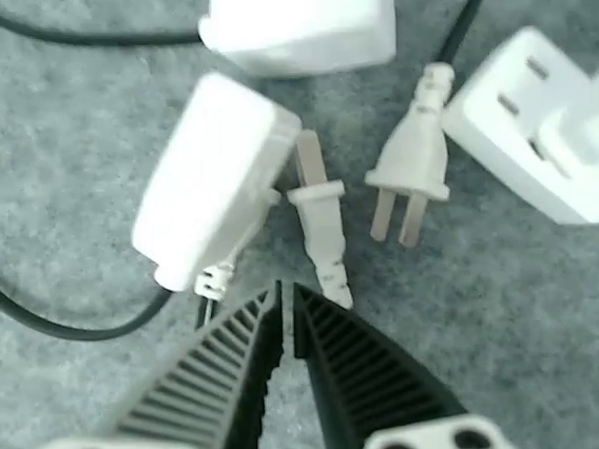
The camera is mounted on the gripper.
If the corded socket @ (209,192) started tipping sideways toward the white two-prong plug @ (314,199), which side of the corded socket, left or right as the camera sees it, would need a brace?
right

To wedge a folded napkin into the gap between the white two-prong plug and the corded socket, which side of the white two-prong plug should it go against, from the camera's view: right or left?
left

